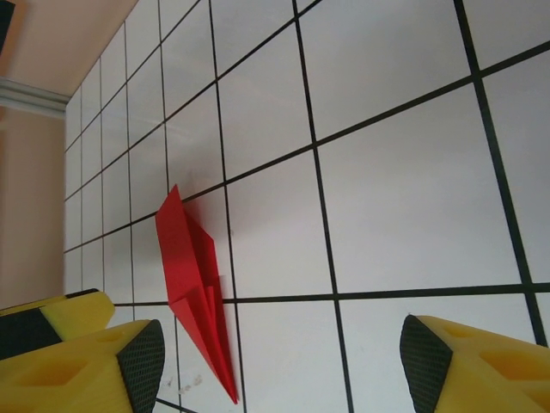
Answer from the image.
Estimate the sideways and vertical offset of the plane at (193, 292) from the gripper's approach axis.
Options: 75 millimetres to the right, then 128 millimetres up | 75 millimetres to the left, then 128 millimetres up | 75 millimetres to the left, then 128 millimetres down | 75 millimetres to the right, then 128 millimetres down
75 millimetres to the left, then 128 millimetres down
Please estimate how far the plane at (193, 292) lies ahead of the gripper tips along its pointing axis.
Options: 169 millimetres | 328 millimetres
169 millimetres
